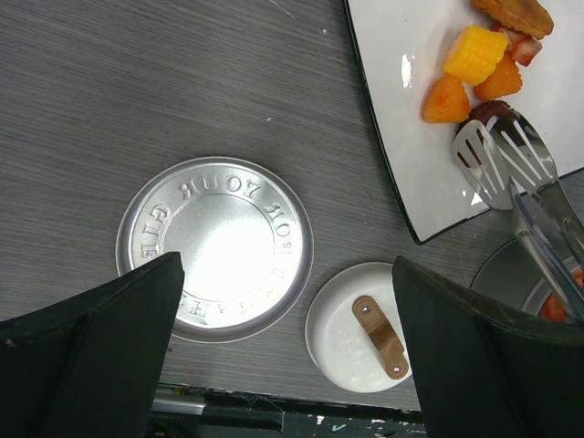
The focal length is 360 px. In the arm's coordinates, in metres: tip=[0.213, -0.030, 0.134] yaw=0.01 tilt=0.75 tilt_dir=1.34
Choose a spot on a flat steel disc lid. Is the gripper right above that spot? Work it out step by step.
Flat steel disc lid: pixel (214, 246)
Going straight down, the gripper lands at: (252, 218)
Offset right in the image ≈ -0.027 m
Offset up in the image ≈ -0.022 m
Image right, in the arm's axes = (cos(yaw), sin(yaw)) = (cos(0.01), sin(0.01)) = (1.000, 0.010)
Image up, in the arm's axes = (-sin(yaw), cos(yaw)) = (-0.010, 1.000)
Move = offset right × image right + offset up × image up = -0.027 × (1.000, 0.010) + (-0.022) × (-0.010, 1.000) = (-0.027, -0.022) m
Target = tip + move = (0.213, -0.030) + (-0.027, -0.022) = (0.186, -0.052) m
Length of the move = √((-0.027)² + (-0.022)²) = 0.035 m
Lined up (within 0.02 m)? 0.035 ≥ 0.02, so no
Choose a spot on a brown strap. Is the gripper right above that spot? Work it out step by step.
Brown strap: pixel (365, 326)
Going straight down, the gripper lands at: (252, 218)
Offset right in the image ≈ 0.083 m
Offset up in the image ≈ -0.082 m
Image right, in the arm's axes = (cos(yaw), sin(yaw)) = (cos(0.01), sin(0.01)) = (1.000, 0.010)
Image up, in the arm's axes = (-sin(yaw), cos(yaw)) = (-0.010, 1.000)
Move = offset right × image right + offset up × image up = 0.083 × (1.000, 0.010) + (-0.082) × (-0.010, 1.000) = (0.084, -0.081) m
Target = tip + move = (0.213, -0.030) + (0.084, -0.081) = (0.297, -0.111) m
Length of the move = √(0.084² + (-0.081)²) = 0.117 m
Lined up (within 0.02 m)? 0.117 ≥ 0.02, so no
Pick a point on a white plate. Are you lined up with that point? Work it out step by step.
White plate: pixel (429, 183)
Going straight down, the gripper lands at: (252, 218)
Offset right in the image ≈ 0.133 m
Offset up in the image ≈ 0.027 m
Image right, in the arm's axes = (cos(yaw), sin(yaw)) = (cos(0.01), sin(0.01)) = (1.000, 0.010)
Image up, in the arm's axes = (-sin(yaw), cos(yaw)) = (-0.010, 1.000)
Move = offset right × image right + offset up × image up = 0.133 × (1.000, 0.010) + 0.027 × (-0.010, 1.000) = (0.133, 0.028) m
Target = tip + move = (0.213, -0.030) + (0.133, 0.028) = (0.346, -0.002) m
Length of the move = √(0.133² + 0.028²) = 0.136 m
Lined up (within 0.02 m)? 0.136 ≥ 0.02, so no
